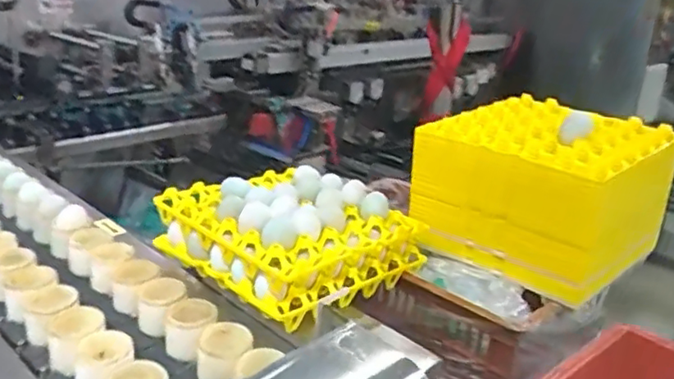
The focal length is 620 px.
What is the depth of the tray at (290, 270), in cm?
89.3
